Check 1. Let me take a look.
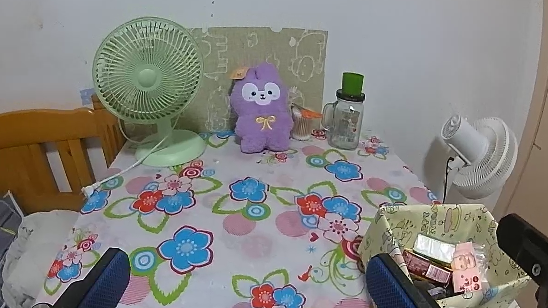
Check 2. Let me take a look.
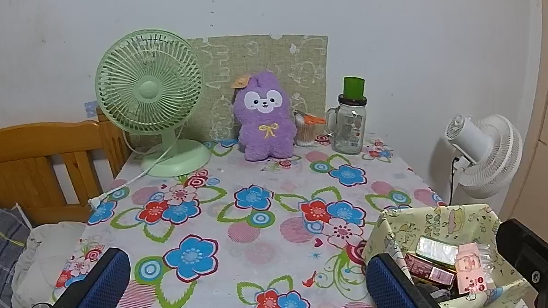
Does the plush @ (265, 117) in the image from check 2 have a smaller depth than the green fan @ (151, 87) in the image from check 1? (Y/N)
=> N
